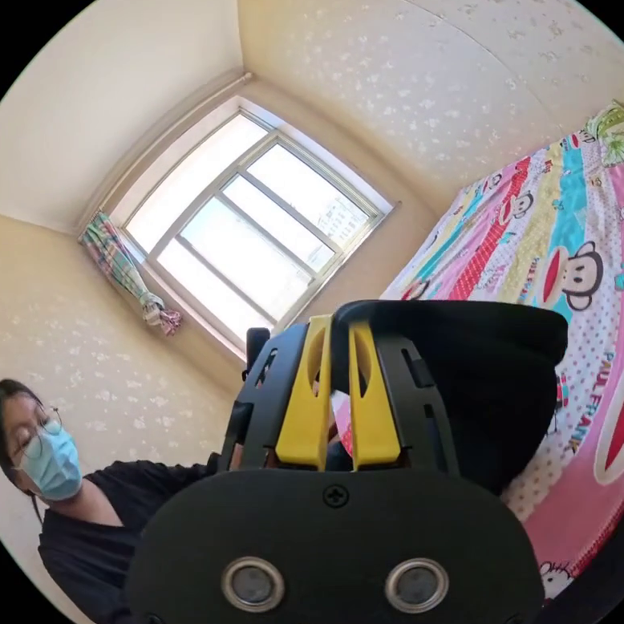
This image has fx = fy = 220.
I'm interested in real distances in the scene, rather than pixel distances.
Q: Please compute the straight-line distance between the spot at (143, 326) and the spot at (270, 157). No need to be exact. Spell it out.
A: one hundred eighty-nine centimetres
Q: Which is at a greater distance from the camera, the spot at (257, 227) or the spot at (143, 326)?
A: the spot at (257, 227)
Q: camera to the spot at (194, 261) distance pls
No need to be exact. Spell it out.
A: one hundred eighty-four centimetres
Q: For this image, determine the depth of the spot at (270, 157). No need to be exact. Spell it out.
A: one hundred ninety centimetres
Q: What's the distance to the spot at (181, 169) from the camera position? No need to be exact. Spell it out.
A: one hundred eighty-seven centimetres
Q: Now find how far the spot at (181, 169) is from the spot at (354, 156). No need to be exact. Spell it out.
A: one hundred seventy-three centimetres
